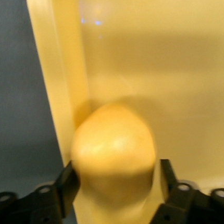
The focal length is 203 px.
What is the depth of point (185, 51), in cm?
17.2
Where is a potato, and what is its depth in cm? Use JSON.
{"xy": [113, 146], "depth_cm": 13.1}
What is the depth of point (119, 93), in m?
0.18
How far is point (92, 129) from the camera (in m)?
0.14
